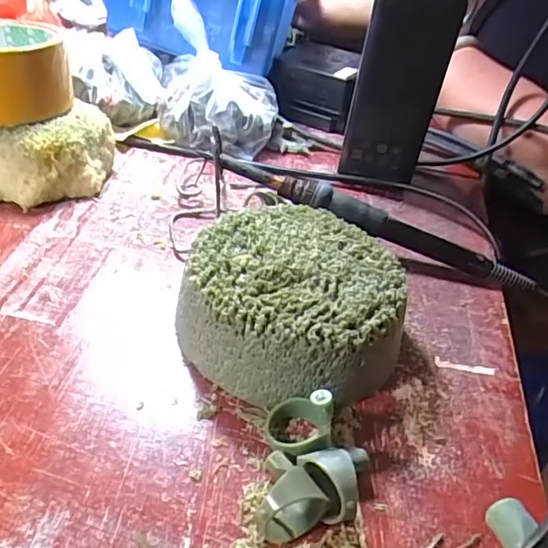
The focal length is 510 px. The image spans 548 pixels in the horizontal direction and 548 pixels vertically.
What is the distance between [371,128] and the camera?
1.190 feet

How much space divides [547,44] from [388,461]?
1.186 ft

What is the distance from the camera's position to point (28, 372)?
0.22 metres

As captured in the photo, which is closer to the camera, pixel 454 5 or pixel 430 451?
pixel 430 451

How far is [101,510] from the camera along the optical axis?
0.586 ft

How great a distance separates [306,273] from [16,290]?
0.15 metres

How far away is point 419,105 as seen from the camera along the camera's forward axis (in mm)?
352

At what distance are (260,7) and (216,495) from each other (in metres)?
0.36

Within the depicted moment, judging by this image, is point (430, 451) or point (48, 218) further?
point (48, 218)

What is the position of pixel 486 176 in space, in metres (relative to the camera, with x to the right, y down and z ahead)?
(0.170, -0.078, 0.426)

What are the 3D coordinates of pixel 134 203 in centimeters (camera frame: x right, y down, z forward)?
(-9.5, -4.7, 34.0)

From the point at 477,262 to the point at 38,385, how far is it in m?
0.25

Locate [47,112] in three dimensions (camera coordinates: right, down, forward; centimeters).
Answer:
(-15.0, -10.7, 33.1)

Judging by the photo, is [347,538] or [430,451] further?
[430,451]

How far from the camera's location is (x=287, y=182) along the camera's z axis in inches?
12.35

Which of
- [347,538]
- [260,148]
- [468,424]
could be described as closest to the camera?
[347,538]

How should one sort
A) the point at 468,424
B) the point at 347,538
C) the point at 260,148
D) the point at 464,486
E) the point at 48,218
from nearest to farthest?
the point at 347,538 → the point at 464,486 → the point at 468,424 → the point at 48,218 → the point at 260,148

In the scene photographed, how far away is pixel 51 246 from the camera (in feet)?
0.97

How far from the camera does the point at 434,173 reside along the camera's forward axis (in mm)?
423

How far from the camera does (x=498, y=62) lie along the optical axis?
0.47 meters

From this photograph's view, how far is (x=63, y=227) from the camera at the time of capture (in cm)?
31.0

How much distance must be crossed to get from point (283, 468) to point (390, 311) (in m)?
0.08

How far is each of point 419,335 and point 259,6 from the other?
0.29 metres
